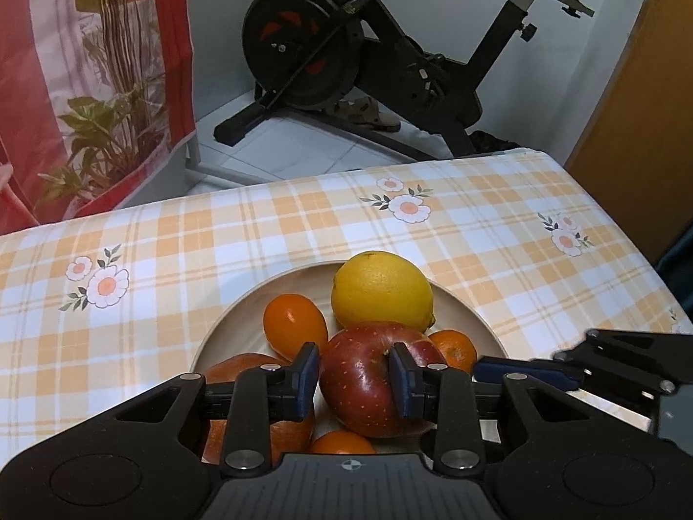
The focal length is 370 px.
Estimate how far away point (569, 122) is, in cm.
101.5
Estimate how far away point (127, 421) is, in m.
0.065
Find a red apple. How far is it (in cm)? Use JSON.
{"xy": [375, 379], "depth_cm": 14.8}
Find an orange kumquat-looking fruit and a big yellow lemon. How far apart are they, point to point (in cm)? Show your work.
Orange kumquat-looking fruit: at (294, 325), depth ≈ 20.4 cm
Big yellow lemon: at (382, 291), depth ≈ 20.2 cm
Offset in the image plane ≈ 5.3 cm
Depth offset = 20.4 - 20.2 = 0.2 cm
Total distance = √(offset in the image plane² + depth offset²) = √(5.3² + 0.2²) = 5.3 cm
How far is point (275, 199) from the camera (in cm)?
32.1
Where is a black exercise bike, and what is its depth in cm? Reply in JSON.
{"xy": [360, 51], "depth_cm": 98.7}
